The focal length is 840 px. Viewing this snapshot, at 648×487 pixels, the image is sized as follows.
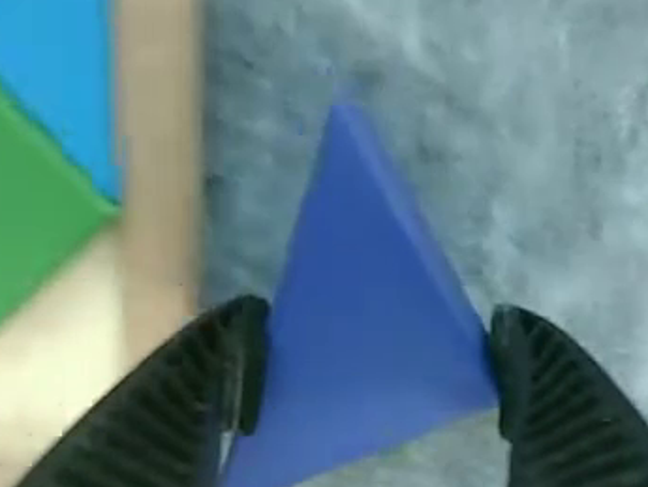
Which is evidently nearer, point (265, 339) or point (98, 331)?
point (265, 339)

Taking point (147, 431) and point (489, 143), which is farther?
point (489, 143)

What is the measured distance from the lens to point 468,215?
0.132 meters

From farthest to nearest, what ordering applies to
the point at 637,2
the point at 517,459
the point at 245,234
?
1. the point at 245,234
2. the point at 637,2
3. the point at 517,459

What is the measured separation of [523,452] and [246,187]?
0.206ft

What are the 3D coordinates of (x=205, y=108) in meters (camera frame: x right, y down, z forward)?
(-0.019, -0.021, 0.133)

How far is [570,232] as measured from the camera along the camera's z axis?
0.429 feet

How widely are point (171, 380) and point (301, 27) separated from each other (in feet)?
0.181

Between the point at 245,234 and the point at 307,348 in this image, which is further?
the point at 245,234

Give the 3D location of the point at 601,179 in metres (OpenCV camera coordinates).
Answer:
(0.043, -0.010, 0.127)

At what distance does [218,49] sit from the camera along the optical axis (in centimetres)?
13.0

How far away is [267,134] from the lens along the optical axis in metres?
0.133

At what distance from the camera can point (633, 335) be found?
135 mm

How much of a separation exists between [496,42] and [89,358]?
8.7 centimetres

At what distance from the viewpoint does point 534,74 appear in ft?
0.404

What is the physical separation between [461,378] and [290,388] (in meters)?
0.024

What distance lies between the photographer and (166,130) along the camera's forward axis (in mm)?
127

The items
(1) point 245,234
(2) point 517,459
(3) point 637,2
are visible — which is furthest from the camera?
(1) point 245,234

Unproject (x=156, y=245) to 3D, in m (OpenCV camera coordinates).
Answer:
(-0.026, 0.000, 0.134)

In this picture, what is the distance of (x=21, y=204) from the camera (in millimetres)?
133

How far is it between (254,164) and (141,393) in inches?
1.79

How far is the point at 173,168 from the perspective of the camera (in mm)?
129

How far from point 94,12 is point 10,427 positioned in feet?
0.257
